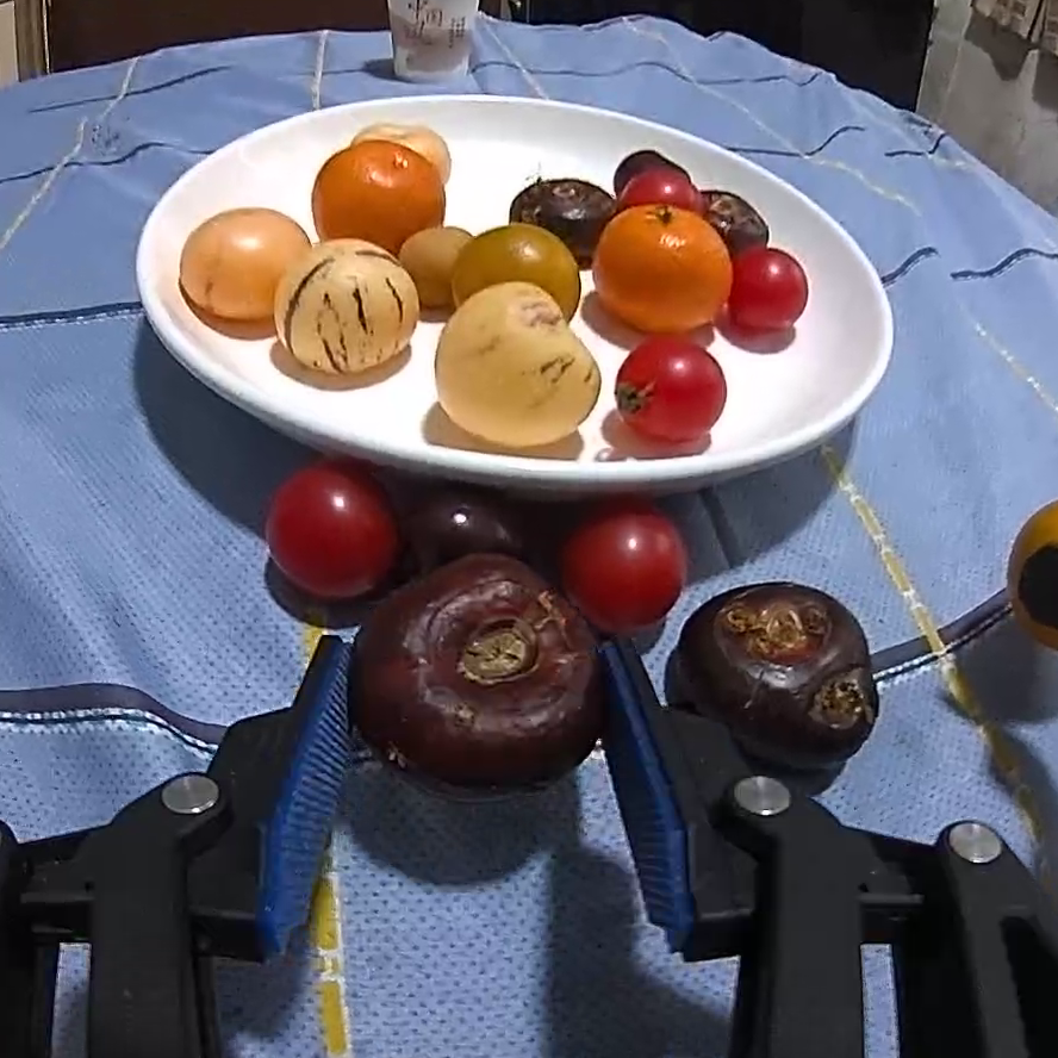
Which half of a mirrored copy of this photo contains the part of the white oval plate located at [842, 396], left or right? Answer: left
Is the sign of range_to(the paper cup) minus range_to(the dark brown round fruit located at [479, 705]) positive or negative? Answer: positive
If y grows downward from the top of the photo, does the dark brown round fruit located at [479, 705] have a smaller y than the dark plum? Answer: no
